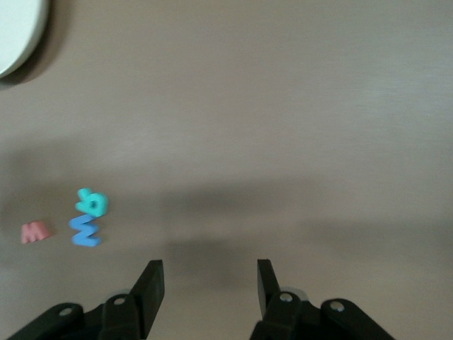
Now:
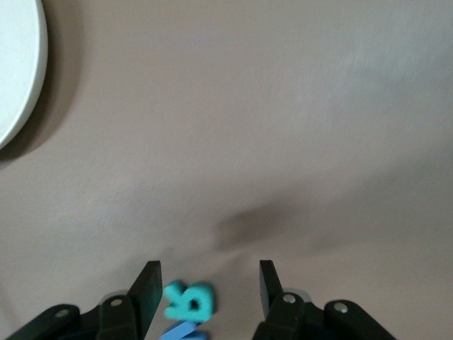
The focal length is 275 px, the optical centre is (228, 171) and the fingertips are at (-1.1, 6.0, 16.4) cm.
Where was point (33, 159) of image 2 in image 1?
[25, 89]
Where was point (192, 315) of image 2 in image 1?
[90, 211]
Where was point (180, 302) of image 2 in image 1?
[86, 201]
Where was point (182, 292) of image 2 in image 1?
[89, 195]
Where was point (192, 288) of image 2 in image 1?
[96, 194]
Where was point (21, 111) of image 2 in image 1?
[19, 54]
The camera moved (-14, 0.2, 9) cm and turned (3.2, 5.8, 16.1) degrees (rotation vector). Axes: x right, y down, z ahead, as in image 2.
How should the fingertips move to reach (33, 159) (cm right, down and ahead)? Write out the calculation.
Same point in image 1: (25, 89)
Lens distortion: small
Corrected for the turn = (25, 89) rotated by (-3.2, -5.8, -16.1) degrees = (-33, 167)
Disparity in x = -33 - 33 = -66 px
Pixels from centre = -33 - 228 = -261 px
Depth = (focal length * move right - pixels from centre * move ahead) / disparity = (275 * (-14) - (-261) * 9) / (-66) = (-3850 - (-2349)) / (-66) = -1501 / (-66) = 22.7 cm
Right of the camera ≈ -16.3 cm
Down from the camera ≈ -1.0 cm
Offset = (right, down, depth) - fingertips = (-16.3, -1.0, 22.7) - (-1.1, 6.0, 16.4) = (-15.2, -7.0, 6.3) cm
If I closed now, would that point be between the fingertips? no
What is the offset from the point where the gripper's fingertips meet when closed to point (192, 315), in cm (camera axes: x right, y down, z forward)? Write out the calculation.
Same point in image 1: (90, 211)
Lens distortion: small
Corrected for the turn = (90, 211) rotated by (-3.2, -5.8, -16.1) degrees = (72, 273)
Disparity in x = 72 - 192 = -120 px
Pixels from centre = 72 - 228 = -156 px
Depth = (focal length * move right - pixels from centre * move ahead) / disparity = (275 * (-14) - (-156) * 9) / (-120) = (-3850 - (-1404)) / (-120) = -2446 / (-120) = 20.4 cm
Right of the camera = (x - centre x) * depth / focal length = (192 - 228) * 20.4 / 275 = -2.7 cm
Down from the camera = (y - centre y) * depth / focal length = (315 - 171) * 20.4 / 275 = 10.7 cm
Offset = (right, down, depth) - fingertips = (-2.7, 10.7, 20.4) - (-1.1, 6.0, 16.4) = (-1.6, 4.7, 4.0) cm
If I closed now, would that point be between the fingertips? no
